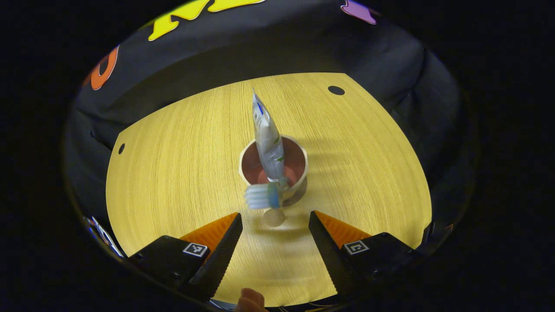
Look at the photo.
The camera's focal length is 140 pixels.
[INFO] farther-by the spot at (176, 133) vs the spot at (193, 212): 86 mm
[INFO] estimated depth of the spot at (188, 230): 207 mm
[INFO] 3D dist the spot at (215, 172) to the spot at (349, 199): 265 mm
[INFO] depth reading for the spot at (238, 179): 248 mm
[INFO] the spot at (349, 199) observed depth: 220 mm
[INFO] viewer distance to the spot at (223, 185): 246 mm
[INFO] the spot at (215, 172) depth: 257 mm
